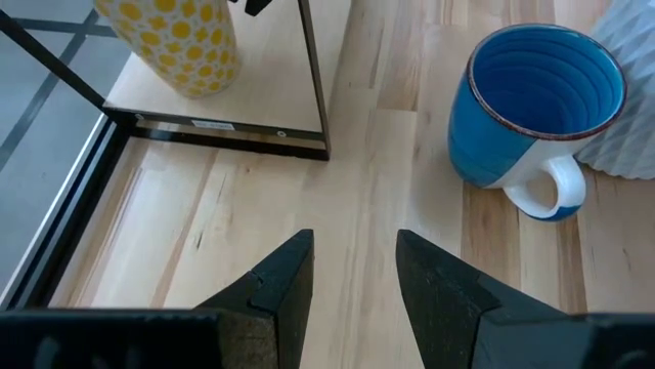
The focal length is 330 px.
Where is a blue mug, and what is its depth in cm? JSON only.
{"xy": [537, 98], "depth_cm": 24.2}
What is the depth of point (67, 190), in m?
0.290
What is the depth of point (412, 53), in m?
0.342
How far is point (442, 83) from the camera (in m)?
0.324
